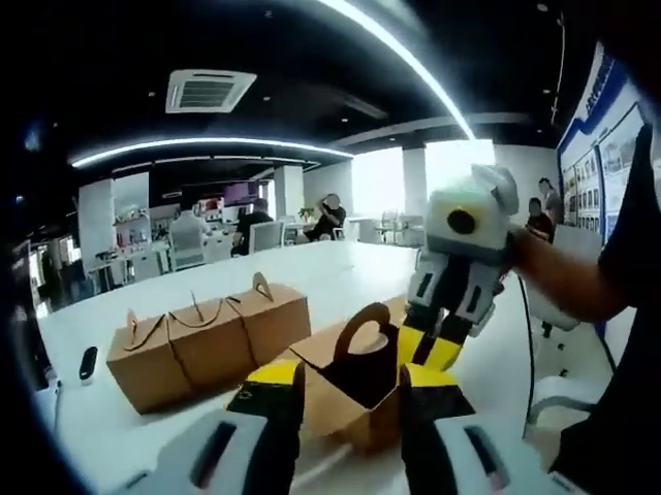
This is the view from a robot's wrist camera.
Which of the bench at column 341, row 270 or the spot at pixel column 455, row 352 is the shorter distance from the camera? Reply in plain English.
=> Comparing the bench at column 341, row 270 with the spot at pixel column 455, row 352, the nearer to the camera is the spot at pixel column 455, row 352.
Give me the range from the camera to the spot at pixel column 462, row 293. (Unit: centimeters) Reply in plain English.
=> The distance from the camera to the spot at pixel column 462, row 293 is 17.4 cm.
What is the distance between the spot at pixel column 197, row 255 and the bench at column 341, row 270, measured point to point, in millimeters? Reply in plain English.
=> The 3D distance between the spot at pixel column 197, row 255 and the bench at column 341, row 270 comes to 2320 mm.
